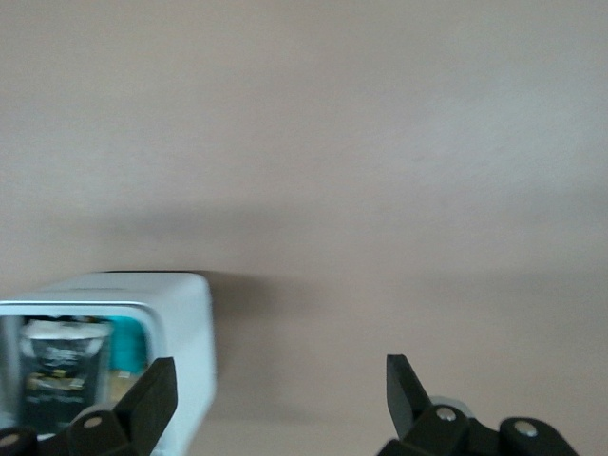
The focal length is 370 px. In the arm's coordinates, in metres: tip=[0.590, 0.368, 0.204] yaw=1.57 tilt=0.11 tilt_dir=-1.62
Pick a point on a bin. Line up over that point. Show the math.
Bin: pixel (185, 328)
Going straight down, the gripper lands at: (316, 267)
Error right in the picture ≈ -0.105 m
Error up in the picture ≈ -0.037 m
Picture right, in the arm's axes = (cos(yaw), sin(yaw)) = (cos(1.57), sin(1.57)) = (0.001, 1.000)
Picture up, in the arm's axes = (-sin(yaw), cos(yaw)) = (-1.000, 0.001)
Move = error right · picture right + error up · picture up = -0.105 · (0.001, 1.000) + (-0.037) · (-1.000, 0.001) = (0.037, -0.105) m
Goal = tip + move = (0.590, 0.368) + (0.037, -0.105) = (0.627, 0.263) m
Distance to move = √(0.037² + (-0.105)²) = 0.111 m
Already lined up (within 0.02 m)? 0.111 ≥ 0.02, so no
